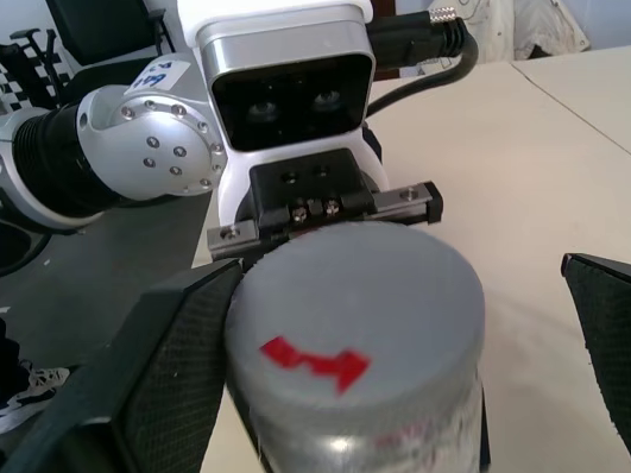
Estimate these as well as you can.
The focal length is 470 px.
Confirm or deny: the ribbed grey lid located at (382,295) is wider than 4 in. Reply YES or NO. NO
